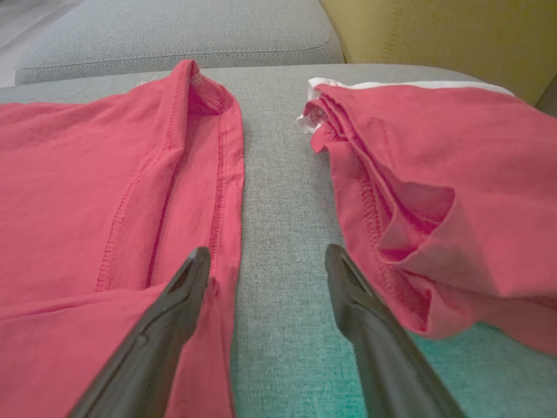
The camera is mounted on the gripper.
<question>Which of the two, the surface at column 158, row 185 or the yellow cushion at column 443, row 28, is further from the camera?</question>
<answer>The yellow cushion at column 443, row 28</answer>
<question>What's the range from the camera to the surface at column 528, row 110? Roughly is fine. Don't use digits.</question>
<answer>Seventeen centimetres</answer>
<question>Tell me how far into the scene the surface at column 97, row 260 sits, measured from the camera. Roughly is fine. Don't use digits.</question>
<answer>Thirteen centimetres</answer>
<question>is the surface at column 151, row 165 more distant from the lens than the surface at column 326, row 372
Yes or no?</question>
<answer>Yes</answer>
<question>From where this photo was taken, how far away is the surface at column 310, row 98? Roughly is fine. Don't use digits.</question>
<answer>Nineteen centimetres</answer>
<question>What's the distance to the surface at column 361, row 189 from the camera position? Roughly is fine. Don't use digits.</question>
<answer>Thirteen centimetres</answer>
